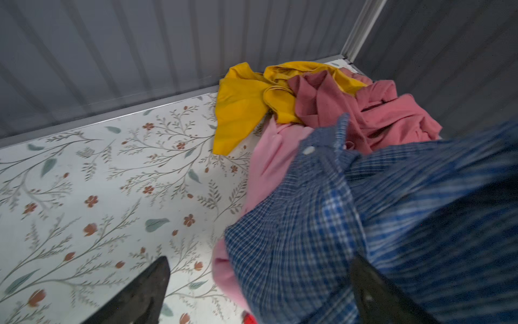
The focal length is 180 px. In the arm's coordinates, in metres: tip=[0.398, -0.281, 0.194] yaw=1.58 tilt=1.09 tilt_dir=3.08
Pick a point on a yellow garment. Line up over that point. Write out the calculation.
Yellow garment: at (243, 107)
Going straight down, the gripper lands at: (247, 279)
Gap right in the image ≈ -0.007 m
Gap up in the image ≈ 0.287 m
Image right, in the arm's axes = (cos(yaw), sin(yaw)) = (cos(1.58), sin(1.58)) = (-0.009, 1.000)
Image up, in the arm's axes = (-sin(yaw), cos(yaw)) = (-1.000, -0.009)
Move = gap right × image right + gap up × image up = -0.007 × (-0.009, 1.000) + 0.287 × (-1.000, -0.009) = (-0.287, -0.010) m
Target = tip + move = (0.398, -0.281) + (-0.287, -0.010) = (0.111, -0.291) m
Distance to move = √((-0.287)² + (-0.010)²) = 0.287 m
Lined up before the move (within 0.02 m)? 0.287 ≥ 0.02, so no
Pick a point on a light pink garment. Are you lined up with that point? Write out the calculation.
Light pink garment: at (269, 168)
Going straight down, the gripper lands at: (247, 279)
Gap right in the image ≈ 0.031 m
Gap up in the image ≈ 0.125 m
Image right, in the arm's axes = (cos(yaw), sin(yaw)) = (cos(1.58), sin(1.58)) = (-0.009, 1.000)
Image up, in the arm's axes = (-sin(yaw), cos(yaw)) = (-1.000, -0.009)
Move = gap right × image right + gap up × image up = 0.031 × (-0.009, 1.000) + 0.125 × (-1.000, -0.009) = (-0.125, 0.030) m
Target = tip + move = (0.398, -0.281) + (-0.125, 0.030) = (0.273, -0.251) m
Distance to move = √((-0.125)² + 0.030²) = 0.129 m
Lined up (within 0.02 m)? 0.129 ≥ 0.02, so no
